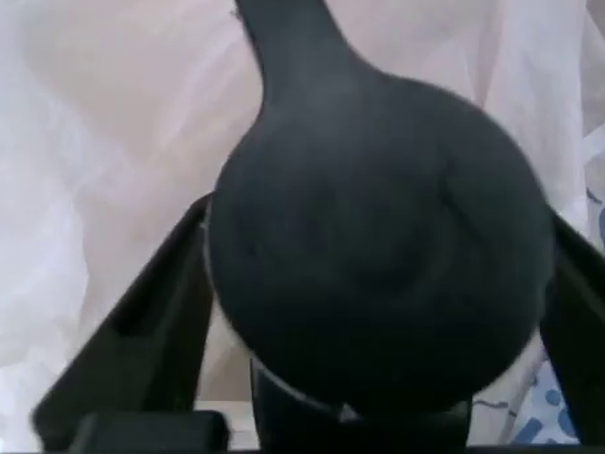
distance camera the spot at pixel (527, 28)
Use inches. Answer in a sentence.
It's about 6.7 inches away.
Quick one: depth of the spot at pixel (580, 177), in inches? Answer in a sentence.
I'd say 5.9 inches.
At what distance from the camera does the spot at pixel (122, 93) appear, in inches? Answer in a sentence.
I'd say 7.2 inches.
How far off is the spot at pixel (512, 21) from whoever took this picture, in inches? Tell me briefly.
Roughly 6.7 inches from the viewpoint.
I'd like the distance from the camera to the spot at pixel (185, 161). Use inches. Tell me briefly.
Roughly 6.8 inches from the viewpoint.
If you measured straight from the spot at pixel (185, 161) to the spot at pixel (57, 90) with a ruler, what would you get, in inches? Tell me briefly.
Straight line: 2.6 inches.
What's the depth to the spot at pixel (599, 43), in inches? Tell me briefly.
About 6.5 inches from the camera.
